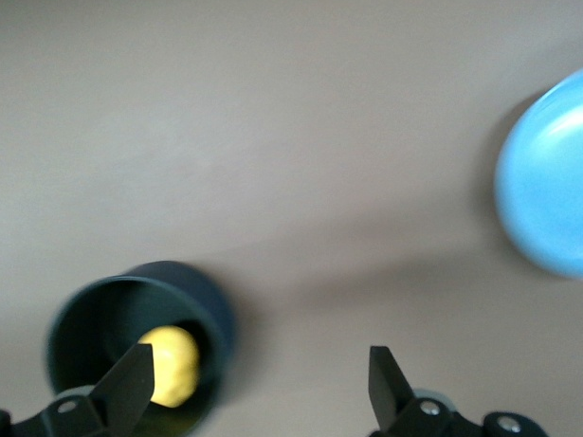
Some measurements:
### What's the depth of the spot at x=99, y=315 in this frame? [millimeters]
393 mm

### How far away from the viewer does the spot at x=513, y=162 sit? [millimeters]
360 mm

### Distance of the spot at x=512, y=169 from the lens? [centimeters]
36.1 cm

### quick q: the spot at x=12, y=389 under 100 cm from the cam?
yes

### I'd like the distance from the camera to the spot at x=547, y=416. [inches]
15.8 in

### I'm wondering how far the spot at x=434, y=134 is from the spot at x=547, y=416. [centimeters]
33.6 cm

